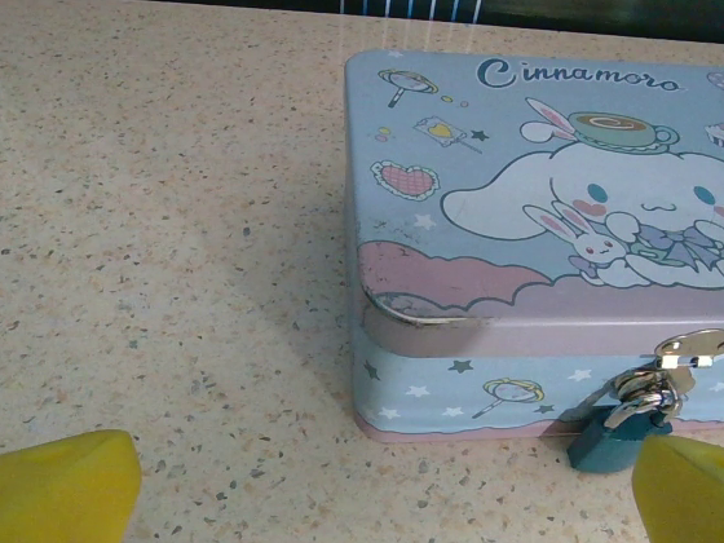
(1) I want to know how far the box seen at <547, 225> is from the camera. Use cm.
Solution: The box seen at <547, 225> sits about 13.6 cm away.
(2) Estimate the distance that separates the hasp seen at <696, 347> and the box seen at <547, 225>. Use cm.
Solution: About 4.9 cm, straight-line.
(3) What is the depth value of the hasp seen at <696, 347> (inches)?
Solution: The depth is 5.0 in.
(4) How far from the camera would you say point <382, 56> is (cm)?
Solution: Close to 19.1 cm.
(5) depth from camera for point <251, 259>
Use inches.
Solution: Point <251, 259> sits about 8.7 in away.
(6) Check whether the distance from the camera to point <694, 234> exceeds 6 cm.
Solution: Yes.
